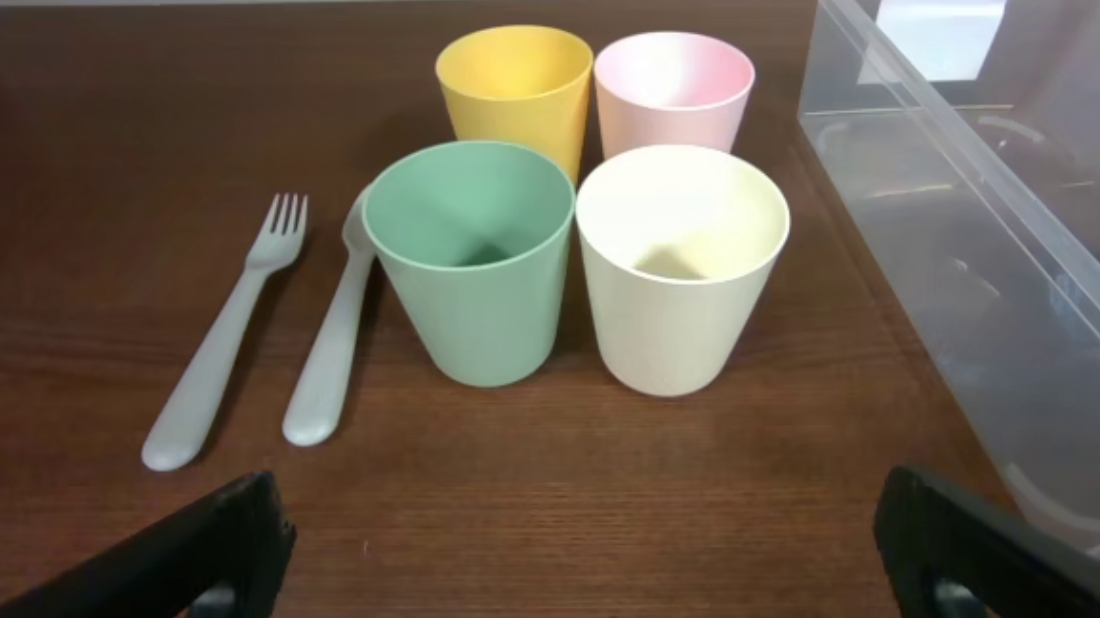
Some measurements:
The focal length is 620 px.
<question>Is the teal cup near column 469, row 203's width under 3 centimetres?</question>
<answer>No</answer>
